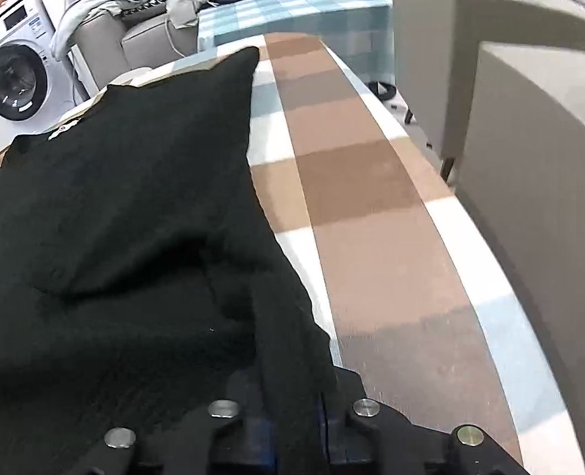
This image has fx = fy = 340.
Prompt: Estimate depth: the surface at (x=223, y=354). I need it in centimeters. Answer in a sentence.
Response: The estimated depth of the surface at (x=223, y=354) from the camera is 13.8 centimeters.

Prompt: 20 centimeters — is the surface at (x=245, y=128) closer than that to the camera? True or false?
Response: false

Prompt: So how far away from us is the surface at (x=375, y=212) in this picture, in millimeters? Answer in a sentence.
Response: From where the picture was taken, the surface at (x=375, y=212) is about 193 millimeters away.

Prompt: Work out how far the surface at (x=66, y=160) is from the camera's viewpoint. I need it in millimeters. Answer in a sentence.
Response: The surface at (x=66, y=160) lies at roughly 308 millimeters from the camera.

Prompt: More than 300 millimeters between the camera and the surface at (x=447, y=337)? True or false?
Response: false

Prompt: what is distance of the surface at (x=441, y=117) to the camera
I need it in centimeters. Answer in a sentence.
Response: The surface at (x=441, y=117) has a depth from the camera of 65.8 centimeters.

